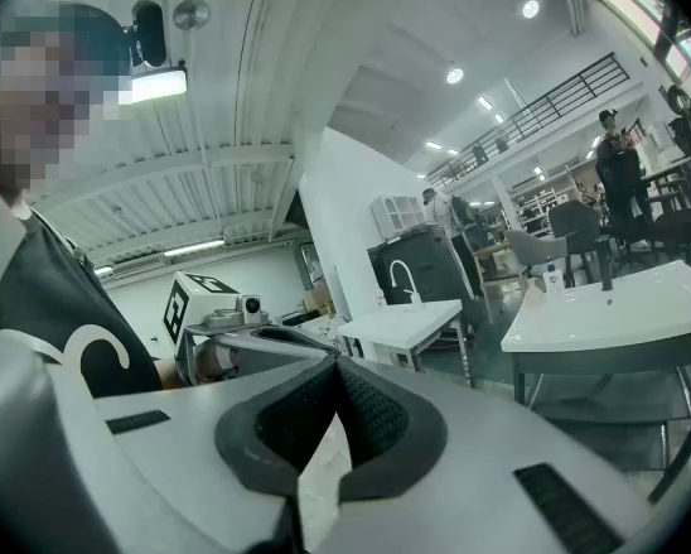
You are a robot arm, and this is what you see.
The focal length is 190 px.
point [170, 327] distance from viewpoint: 14.7cm
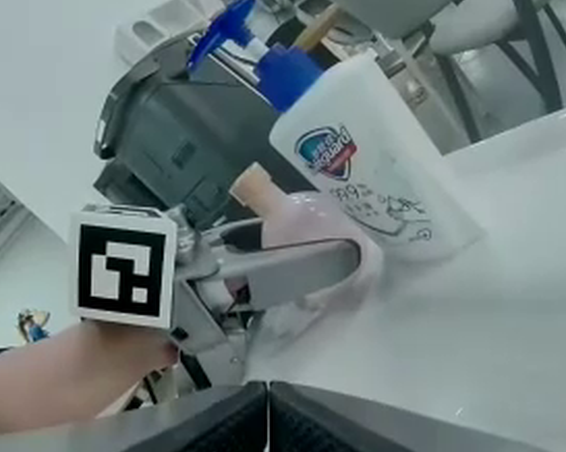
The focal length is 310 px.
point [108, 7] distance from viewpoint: 214.0cm
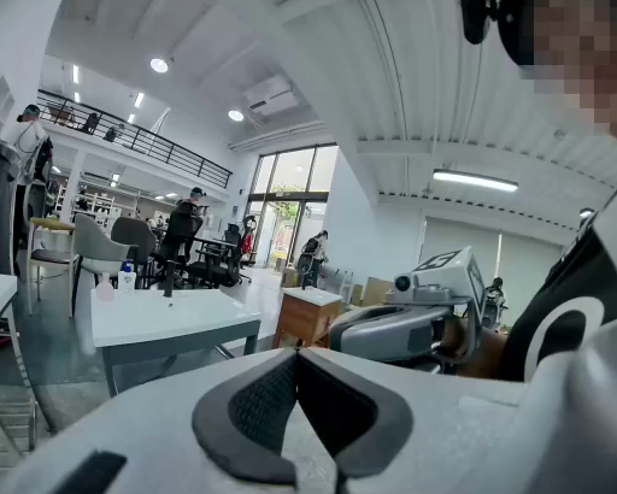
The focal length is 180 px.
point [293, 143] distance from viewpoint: 599.5cm
